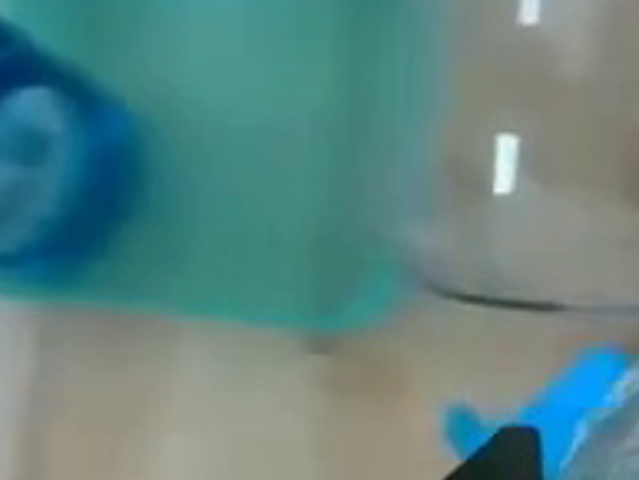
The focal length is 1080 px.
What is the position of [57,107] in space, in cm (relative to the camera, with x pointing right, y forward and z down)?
(-7.8, 37.0, -4.1)

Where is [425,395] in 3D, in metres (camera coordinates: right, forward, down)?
(0.037, 0.376, 0.054)

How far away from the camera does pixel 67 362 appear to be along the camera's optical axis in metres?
0.414

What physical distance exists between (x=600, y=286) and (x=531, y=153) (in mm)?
54

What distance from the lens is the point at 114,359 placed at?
410mm

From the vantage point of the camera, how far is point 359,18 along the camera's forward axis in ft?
1.333

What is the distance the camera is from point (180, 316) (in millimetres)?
406

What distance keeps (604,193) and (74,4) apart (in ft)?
0.686

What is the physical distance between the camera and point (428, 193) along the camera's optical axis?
388 mm

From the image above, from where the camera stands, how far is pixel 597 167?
1.220 feet

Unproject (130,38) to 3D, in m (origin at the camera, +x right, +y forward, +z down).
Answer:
(-0.065, 0.429, -0.074)

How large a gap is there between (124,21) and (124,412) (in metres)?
0.143

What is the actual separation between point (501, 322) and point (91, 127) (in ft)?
0.493

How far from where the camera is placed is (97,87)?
405 millimetres

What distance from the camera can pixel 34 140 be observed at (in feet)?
1.181

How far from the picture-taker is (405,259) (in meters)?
0.386
